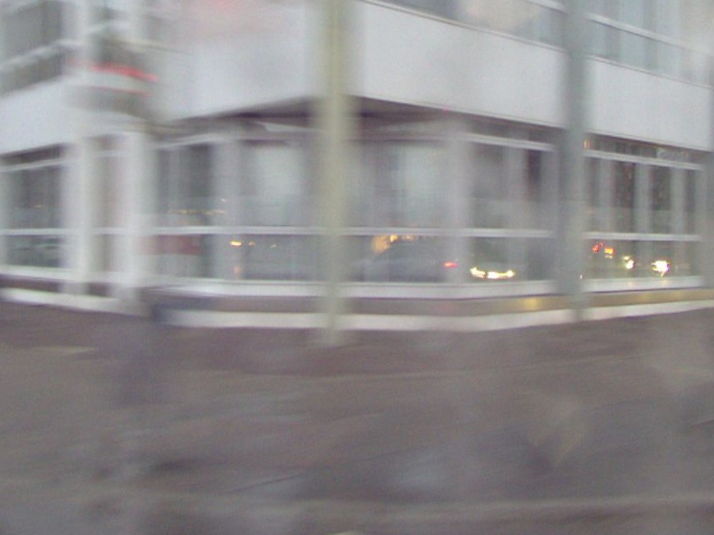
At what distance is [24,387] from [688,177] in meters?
15.1

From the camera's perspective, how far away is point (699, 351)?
39.5ft

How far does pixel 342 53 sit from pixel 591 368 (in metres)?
5.04

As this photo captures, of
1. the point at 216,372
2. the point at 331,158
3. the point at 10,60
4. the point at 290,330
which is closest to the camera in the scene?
the point at 216,372

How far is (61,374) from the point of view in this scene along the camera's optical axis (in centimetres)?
972

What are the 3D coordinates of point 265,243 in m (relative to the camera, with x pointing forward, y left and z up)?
(14.23, 1.47, 0.37)

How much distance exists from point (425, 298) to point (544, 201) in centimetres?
326

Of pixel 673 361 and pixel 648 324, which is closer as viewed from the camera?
pixel 673 361

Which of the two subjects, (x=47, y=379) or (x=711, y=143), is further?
(x=711, y=143)

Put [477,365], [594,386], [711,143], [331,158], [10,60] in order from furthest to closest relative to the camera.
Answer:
[10,60]
[711,143]
[331,158]
[477,365]
[594,386]

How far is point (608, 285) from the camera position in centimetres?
1681

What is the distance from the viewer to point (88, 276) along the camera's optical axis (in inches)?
682

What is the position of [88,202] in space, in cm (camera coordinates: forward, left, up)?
(1734, 529, 124)

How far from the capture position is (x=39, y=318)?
1489 centimetres

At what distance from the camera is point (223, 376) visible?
9827 millimetres

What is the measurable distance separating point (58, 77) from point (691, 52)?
42.5 ft

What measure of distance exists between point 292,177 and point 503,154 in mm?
4519

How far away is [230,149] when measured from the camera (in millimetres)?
14043

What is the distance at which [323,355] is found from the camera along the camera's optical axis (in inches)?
440

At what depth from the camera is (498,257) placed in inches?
561

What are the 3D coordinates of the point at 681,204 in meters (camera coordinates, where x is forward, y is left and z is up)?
(18.56, -6.59, 1.25)

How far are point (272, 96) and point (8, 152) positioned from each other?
10780mm

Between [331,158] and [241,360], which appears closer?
[241,360]
